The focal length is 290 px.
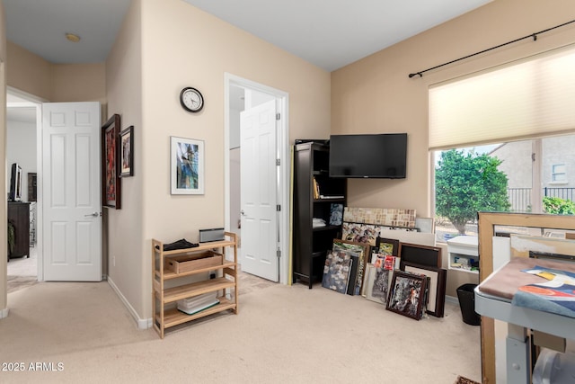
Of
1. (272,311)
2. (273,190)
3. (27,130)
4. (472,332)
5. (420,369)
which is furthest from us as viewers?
(27,130)

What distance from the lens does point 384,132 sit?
3586 mm

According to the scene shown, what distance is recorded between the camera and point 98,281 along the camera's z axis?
3.79 meters

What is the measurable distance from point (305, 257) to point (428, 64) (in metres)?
2.59

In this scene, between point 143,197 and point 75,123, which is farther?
point 75,123

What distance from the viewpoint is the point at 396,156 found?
3.36 m

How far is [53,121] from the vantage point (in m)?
3.79

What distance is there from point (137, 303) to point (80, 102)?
2.95 metres

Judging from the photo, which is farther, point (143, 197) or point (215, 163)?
point (215, 163)

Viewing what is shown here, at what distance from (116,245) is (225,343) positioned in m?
1.93

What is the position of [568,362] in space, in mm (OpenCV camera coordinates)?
(1190, 724, 1246)

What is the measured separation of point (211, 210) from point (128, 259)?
92cm

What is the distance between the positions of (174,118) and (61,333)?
2002 millimetres

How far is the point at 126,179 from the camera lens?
2.93 m

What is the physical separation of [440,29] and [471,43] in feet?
1.26

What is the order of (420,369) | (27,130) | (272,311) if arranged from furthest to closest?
(27,130)
(272,311)
(420,369)

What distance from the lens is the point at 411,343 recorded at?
2.22 m

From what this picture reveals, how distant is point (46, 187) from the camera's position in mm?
3771

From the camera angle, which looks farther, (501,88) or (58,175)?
(58,175)

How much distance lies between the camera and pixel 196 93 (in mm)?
2781

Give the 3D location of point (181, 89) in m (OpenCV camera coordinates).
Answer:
(-0.98, -0.94, 2.70)

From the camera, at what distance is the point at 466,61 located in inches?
115

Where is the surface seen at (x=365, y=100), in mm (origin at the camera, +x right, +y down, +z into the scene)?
(998, -1177, 3775)
